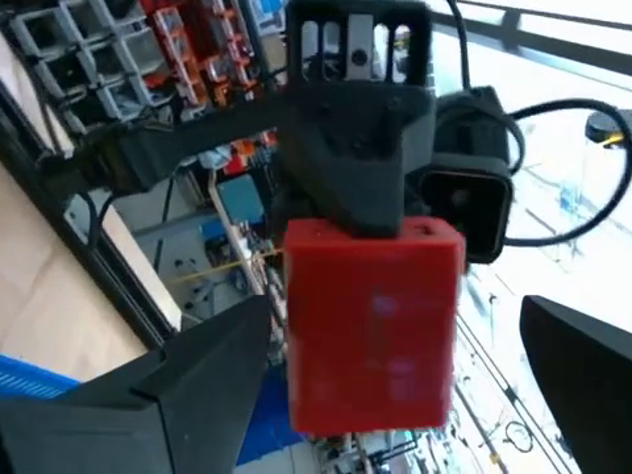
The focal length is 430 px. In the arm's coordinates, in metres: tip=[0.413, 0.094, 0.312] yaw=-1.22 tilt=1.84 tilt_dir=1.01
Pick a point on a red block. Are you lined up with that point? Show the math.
Red block: pixel (371, 323)
Going straight down, the gripper lands at: (395, 312)
Error right in the picture ≈ -0.001 m
Error up in the picture ≈ 0.009 m, ignoring height (the point only appears below the landing spot because of the viewpoint)
Picture right, in the arm's axes = (cos(yaw), sin(yaw)) = (cos(-1.22), sin(-1.22)) = (0.344, -0.939)
Picture up, in the arm's axes = (-sin(yaw), cos(yaw)) = (0.939, 0.344)
Move = error right × picture right + error up × picture up = -0.001 × (0.344, -0.939) + 0.009 × (0.939, 0.344) = (0.008, 0.004) m
Goal = tip + move = (0.413, 0.094) + (0.008, 0.004) = (0.421, 0.098) m
Length of the move = √(0.008² + 0.004²) = 0.009 m
Lined up (within 0.02 m)? 0.009 < 0.02, so yes
